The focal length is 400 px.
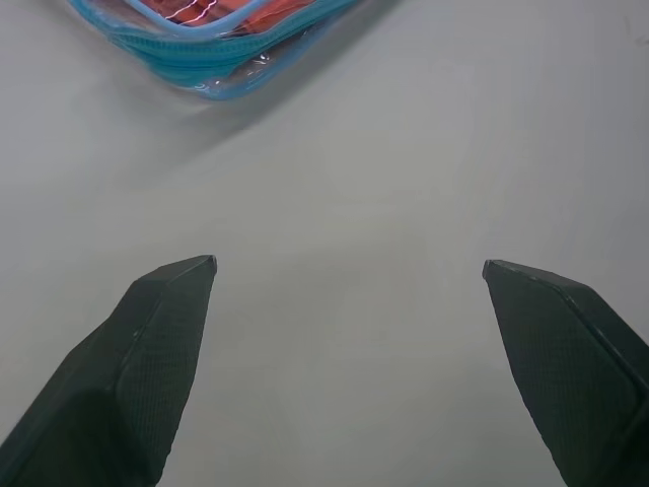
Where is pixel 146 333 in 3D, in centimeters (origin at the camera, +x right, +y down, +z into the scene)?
(-2.8, 1.4, 6.3)

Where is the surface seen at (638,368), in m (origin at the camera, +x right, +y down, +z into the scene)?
(0.046, 0.018, 0.058)

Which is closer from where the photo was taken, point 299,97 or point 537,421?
point 537,421

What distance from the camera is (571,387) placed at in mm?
67

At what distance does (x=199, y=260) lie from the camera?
9.5 centimetres

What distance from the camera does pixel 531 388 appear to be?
0.078 m

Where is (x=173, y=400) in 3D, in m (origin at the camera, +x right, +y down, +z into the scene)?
(-0.028, 0.029, 0.072)

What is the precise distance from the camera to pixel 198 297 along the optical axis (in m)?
0.088

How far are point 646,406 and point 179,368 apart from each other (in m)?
0.075

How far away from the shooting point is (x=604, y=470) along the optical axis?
0.060 m

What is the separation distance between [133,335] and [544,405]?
0.241 feet

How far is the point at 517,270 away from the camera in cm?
8.6

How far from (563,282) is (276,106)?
0.481 feet

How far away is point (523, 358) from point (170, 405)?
0.229 ft

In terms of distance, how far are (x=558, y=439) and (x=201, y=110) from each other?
0.593 ft

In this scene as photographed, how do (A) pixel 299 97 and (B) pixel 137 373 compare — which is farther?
(A) pixel 299 97

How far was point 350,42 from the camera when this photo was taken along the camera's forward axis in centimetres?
19.6

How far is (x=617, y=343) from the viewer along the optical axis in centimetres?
6.2

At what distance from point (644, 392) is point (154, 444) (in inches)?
2.93

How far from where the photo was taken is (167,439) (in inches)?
2.74
